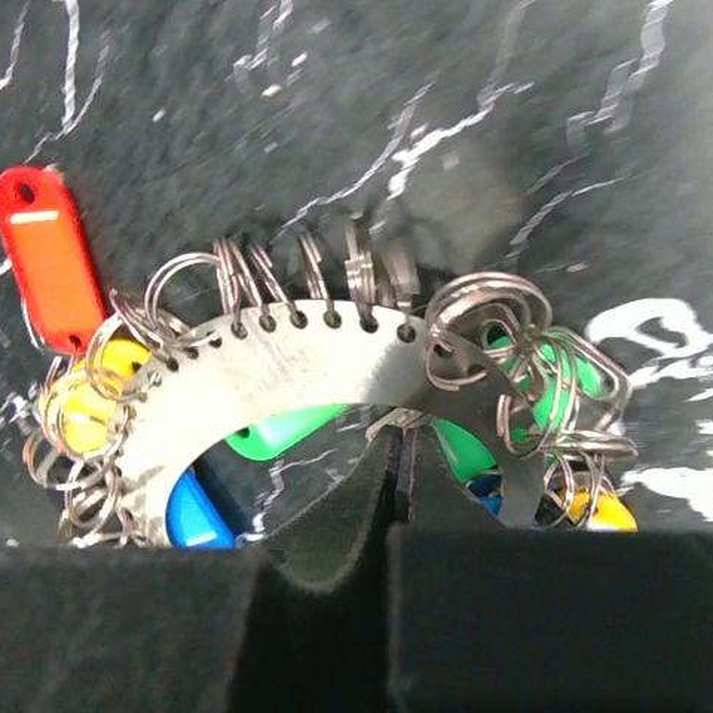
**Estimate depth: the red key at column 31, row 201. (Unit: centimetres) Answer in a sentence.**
The camera is separated from the red key at column 31, row 201 by 16 cm.

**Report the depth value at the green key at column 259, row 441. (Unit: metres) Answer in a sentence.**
Relative to the camera, the green key at column 259, row 441 sits at a depth of 0.16 m.

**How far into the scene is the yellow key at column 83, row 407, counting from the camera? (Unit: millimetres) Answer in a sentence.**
Seen from the camera, the yellow key at column 83, row 407 lies at a depth of 176 mm.

